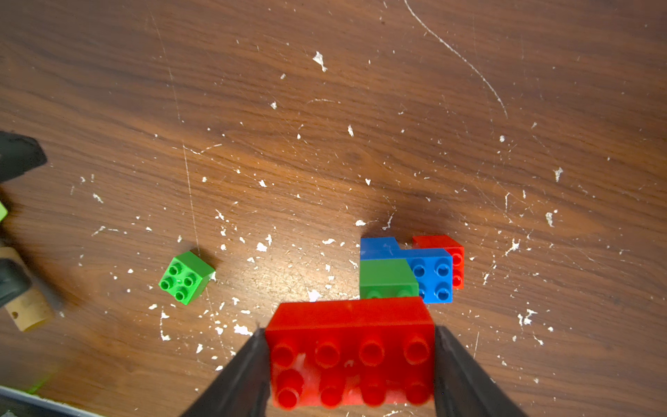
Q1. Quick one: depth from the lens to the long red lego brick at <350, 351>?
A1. 8.3 cm

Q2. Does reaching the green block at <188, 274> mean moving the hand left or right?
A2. left

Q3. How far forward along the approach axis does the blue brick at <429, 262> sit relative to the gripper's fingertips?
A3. 6.5 cm

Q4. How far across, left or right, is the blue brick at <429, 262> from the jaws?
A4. right 5.6 cm

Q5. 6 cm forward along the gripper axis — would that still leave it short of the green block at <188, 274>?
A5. yes

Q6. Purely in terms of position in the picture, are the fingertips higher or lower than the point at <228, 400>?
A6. higher

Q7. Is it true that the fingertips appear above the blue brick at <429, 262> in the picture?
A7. no

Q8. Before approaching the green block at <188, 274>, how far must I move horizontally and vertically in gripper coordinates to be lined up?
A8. left 14.4 cm and down 5.6 cm

